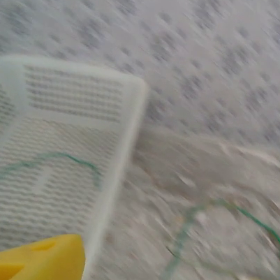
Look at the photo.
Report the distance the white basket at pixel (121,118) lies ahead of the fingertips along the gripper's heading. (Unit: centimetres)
40.1 centimetres
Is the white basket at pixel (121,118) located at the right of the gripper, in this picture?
no
